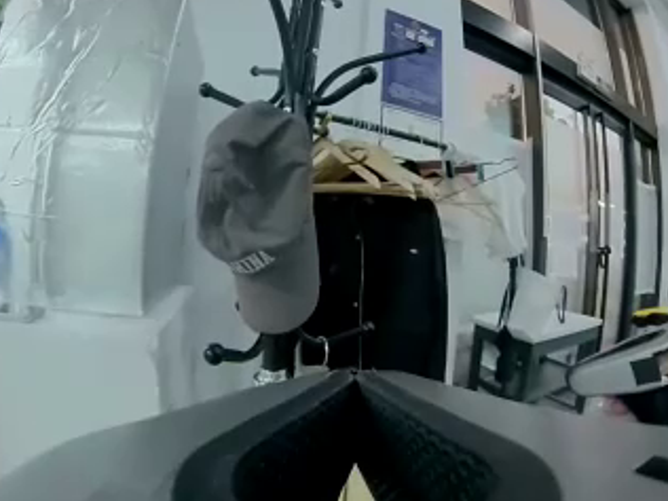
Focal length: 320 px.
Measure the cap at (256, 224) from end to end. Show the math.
True size ≈ 27.4 cm
Edge pixels: (248, 105), (264, 332)
Size in the image = √((264 − 248)² + (332 − 105)²) = 228 px
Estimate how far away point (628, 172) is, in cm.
251.8
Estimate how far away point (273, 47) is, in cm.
105.9
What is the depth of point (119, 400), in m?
0.405
